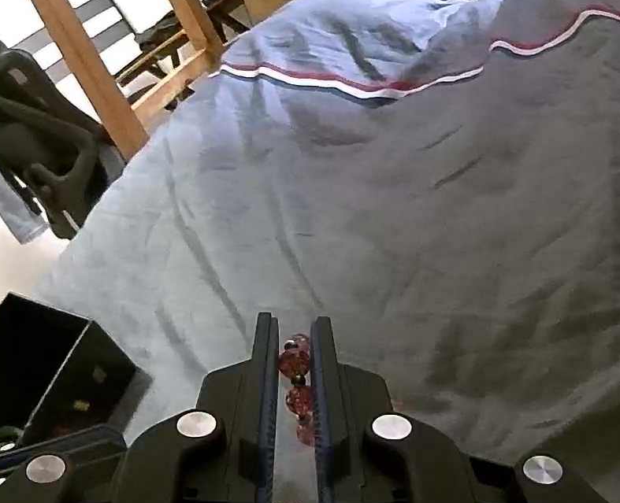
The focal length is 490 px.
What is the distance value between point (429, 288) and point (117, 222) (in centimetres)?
33.1

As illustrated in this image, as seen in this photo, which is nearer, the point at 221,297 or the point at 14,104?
the point at 221,297

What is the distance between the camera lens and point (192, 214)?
41.0cm

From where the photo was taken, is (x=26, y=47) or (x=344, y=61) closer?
(x=344, y=61)

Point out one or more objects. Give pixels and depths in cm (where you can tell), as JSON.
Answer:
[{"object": "pink bead bracelet", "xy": [296, 375]}, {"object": "chair", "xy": [27, 132], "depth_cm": 129.4}]

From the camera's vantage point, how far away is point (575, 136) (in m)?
0.24

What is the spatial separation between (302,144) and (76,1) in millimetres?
2541

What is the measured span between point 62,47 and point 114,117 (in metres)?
0.14

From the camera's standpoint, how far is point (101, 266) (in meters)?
0.43

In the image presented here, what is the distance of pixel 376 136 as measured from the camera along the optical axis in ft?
1.27

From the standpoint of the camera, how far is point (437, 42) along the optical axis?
434 millimetres

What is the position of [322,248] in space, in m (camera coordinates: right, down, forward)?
(0.008, -0.002, 0.319)

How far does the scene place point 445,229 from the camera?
0.869 ft

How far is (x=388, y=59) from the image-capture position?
1.498 feet

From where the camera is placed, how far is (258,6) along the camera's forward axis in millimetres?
786

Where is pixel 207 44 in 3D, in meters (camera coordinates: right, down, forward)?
(-0.190, -0.384, 0.837)

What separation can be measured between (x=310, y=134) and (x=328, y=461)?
1.251 ft

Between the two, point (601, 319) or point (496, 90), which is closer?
point (601, 319)
